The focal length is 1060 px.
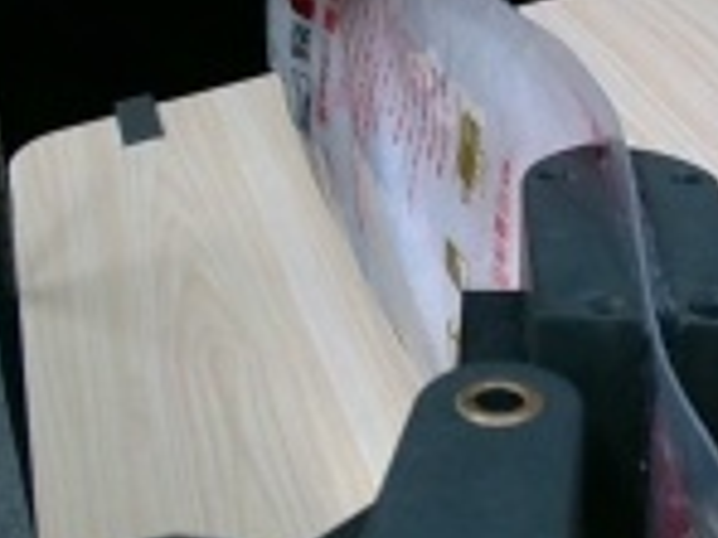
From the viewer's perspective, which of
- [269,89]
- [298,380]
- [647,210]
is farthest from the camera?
[269,89]

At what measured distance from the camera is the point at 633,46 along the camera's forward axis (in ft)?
1.834

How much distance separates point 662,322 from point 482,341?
0.016 m

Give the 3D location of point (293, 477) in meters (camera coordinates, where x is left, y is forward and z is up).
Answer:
(0.020, 0.374, -0.070)

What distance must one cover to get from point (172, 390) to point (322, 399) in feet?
0.193

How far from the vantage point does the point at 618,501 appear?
0.271 ft

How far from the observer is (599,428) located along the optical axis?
3.18 inches

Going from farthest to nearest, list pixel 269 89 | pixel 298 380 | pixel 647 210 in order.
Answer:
pixel 269 89, pixel 298 380, pixel 647 210

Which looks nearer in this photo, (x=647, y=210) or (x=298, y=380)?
(x=647, y=210)

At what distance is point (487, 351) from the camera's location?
3.45 inches

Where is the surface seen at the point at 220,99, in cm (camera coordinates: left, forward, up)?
(7.2, 58.1, 9.2)

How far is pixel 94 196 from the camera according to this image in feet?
1.731

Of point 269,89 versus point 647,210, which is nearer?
point 647,210

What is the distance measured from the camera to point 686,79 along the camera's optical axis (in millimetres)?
523

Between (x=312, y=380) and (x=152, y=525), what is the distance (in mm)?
76

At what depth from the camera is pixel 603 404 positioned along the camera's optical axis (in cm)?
8.0

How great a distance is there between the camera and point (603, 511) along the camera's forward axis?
0.272 ft

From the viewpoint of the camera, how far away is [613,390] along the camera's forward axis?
80 millimetres

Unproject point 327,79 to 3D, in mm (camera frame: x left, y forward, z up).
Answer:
(5, 193, 35)

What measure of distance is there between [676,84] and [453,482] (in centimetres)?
49.5

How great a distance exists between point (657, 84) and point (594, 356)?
0.477 metres

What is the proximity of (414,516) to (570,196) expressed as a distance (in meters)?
0.044
